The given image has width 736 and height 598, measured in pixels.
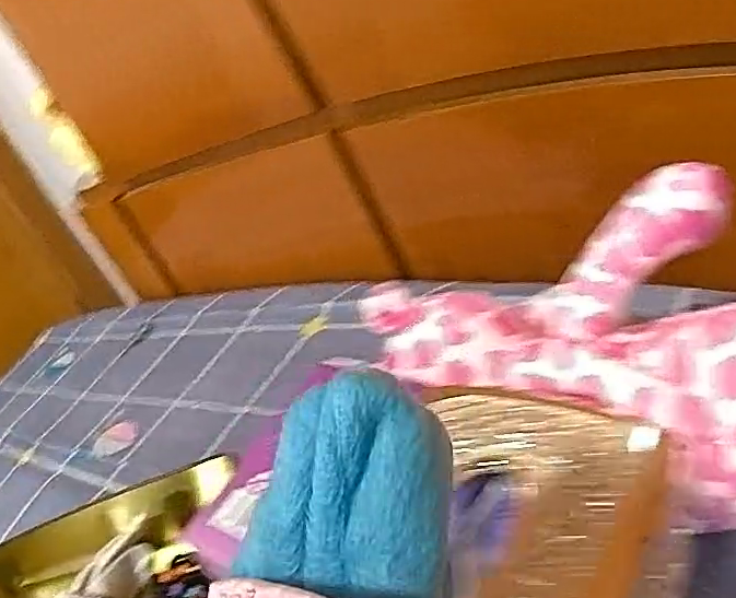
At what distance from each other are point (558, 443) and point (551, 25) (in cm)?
30.2

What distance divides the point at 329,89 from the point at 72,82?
361 mm

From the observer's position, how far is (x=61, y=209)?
6.714 feet

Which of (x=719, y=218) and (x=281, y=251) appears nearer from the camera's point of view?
(x=719, y=218)

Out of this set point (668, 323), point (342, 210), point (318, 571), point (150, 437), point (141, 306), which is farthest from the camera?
point (141, 306)

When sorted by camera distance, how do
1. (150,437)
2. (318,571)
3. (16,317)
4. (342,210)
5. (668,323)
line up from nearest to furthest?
1. (318,571)
2. (668,323)
3. (150,437)
4. (342,210)
5. (16,317)

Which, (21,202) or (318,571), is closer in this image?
(318,571)

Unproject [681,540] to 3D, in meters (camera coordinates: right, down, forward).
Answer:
(0.123, 0.085, 0.227)

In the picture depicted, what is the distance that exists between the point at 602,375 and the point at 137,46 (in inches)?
22.50

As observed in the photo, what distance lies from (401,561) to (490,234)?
1.547 ft

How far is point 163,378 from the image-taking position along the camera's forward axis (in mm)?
668

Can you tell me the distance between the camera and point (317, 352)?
566 millimetres

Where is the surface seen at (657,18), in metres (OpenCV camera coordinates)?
(0.178, -0.183, 0.367)

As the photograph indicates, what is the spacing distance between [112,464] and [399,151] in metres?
0.38

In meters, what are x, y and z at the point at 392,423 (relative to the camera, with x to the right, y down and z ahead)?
(0.004, 0.022, 0.119)

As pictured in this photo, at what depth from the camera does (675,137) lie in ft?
1.35

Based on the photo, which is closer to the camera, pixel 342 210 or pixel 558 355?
pixel 558 355

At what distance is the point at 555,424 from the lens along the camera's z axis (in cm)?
23.8

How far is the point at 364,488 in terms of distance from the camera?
0.11 m

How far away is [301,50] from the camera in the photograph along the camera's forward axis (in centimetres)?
53.7

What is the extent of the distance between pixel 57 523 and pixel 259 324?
0.29 m

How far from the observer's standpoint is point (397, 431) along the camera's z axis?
0.12 meters

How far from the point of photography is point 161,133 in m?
0.70
